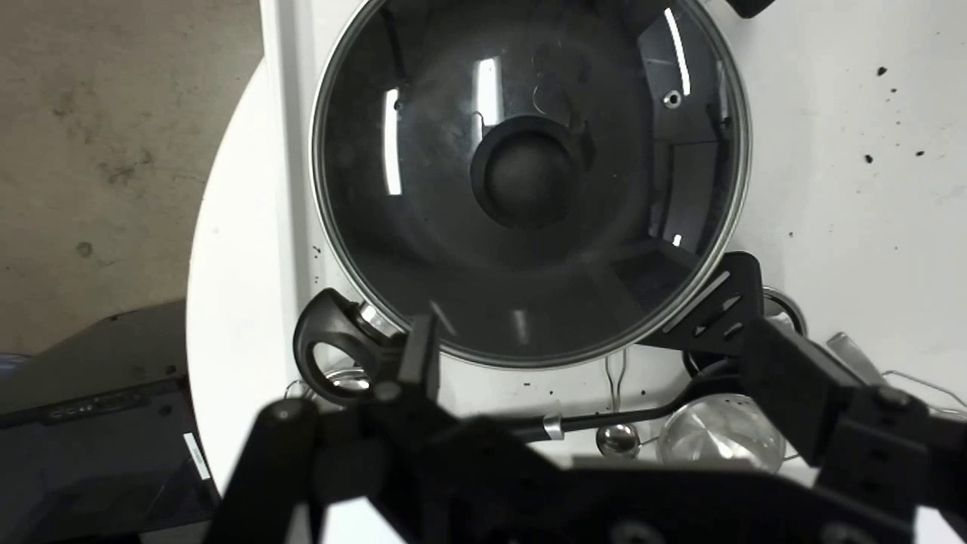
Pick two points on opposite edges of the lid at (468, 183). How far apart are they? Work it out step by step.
Actual size ≈ 24.4 cm
Edge pixels: (316, 183), (744, 183)
Size in pixels = 744 - 316 = 428 px
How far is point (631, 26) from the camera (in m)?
0.33
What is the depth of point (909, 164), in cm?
39.4
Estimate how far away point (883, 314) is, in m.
0.42
